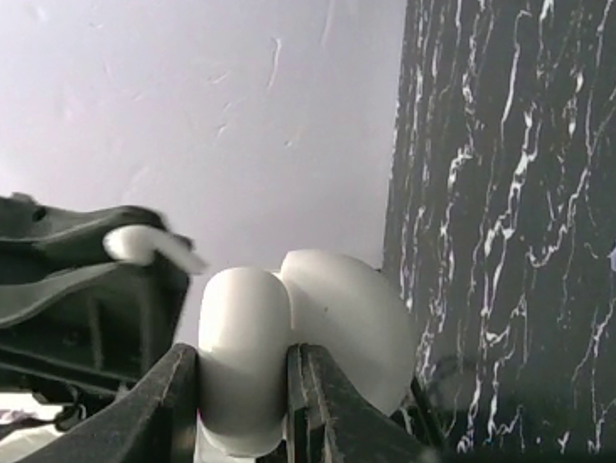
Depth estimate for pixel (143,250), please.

22.8 cm.

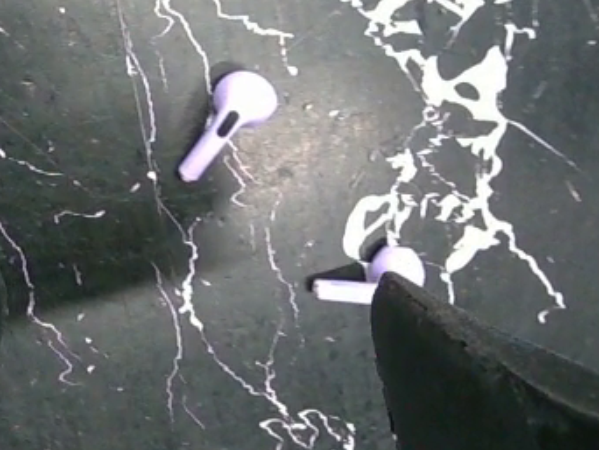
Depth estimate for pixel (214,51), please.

17.8 cm.

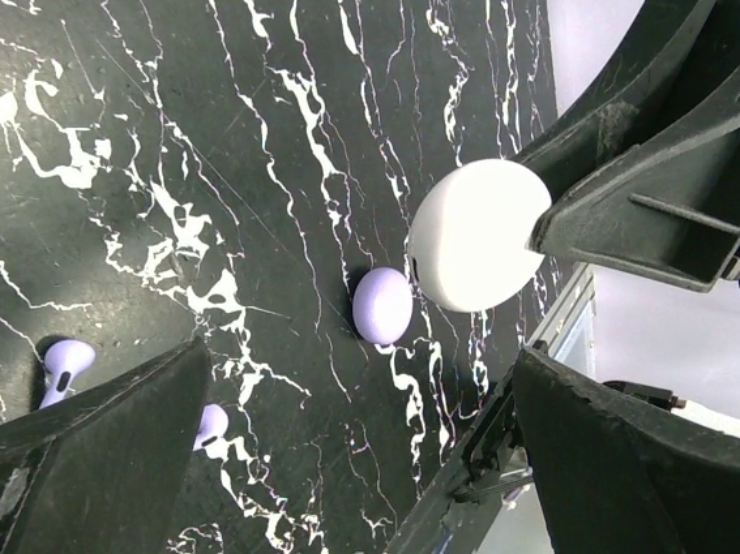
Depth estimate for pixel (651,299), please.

69.1 cm.

